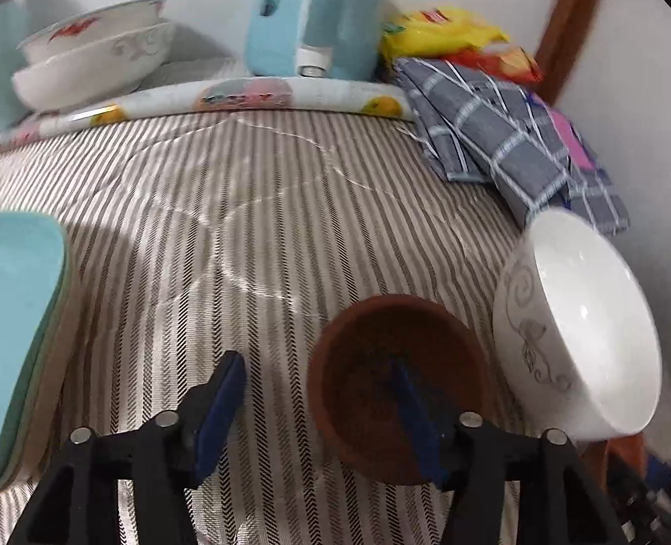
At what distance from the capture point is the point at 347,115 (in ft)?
0.847

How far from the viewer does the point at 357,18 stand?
22.0 cm

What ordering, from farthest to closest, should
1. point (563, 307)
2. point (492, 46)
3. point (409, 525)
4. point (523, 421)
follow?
point (492, 46) > point (563, 307) > point (523, 421) > point (409, 525)

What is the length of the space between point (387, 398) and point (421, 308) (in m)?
0.040

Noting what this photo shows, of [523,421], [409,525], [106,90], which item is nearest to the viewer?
[409,525]

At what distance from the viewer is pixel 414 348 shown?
0.123 metres

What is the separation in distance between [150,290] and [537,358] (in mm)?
171

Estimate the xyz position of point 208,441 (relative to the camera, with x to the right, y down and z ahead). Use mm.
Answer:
(-33, 45, 69)

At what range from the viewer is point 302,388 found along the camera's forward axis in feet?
0.399

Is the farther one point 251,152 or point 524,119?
point 524,119

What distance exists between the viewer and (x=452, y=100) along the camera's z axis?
20.2 cm

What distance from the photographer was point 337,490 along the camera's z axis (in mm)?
99

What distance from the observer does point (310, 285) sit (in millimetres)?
150

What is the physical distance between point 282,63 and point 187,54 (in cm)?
19.7

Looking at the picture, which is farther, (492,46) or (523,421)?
(492,46)

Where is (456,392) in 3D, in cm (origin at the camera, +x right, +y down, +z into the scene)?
(5.0, 4.8, 11.3)

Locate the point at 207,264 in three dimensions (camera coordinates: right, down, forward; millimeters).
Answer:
(-64, -4, 146)

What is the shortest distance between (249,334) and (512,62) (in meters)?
0.377

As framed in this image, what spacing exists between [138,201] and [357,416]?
0.172 metres

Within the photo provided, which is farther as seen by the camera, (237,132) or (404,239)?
(237,132)

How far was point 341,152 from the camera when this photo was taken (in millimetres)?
222

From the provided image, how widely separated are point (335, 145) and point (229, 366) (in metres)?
0.185

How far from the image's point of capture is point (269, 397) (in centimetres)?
11.6
